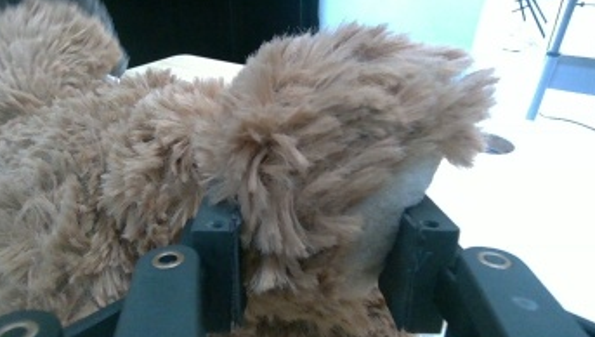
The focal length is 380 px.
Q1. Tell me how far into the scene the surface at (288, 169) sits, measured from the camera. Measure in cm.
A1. Its depth is about 7.7 cm.

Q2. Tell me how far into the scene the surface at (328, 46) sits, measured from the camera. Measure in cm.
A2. Its depth is about 8.0 cm.

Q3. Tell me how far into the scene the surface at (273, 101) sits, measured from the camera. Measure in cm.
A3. Its depth is about 7.9 cm.

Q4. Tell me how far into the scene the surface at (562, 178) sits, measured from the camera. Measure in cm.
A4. Its depth is about 33.7 cm.

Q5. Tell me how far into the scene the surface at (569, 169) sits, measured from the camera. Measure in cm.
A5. Its depth is about 35.1 cm.

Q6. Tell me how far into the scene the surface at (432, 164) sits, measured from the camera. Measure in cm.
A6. Its depth is about 8.1 cm.

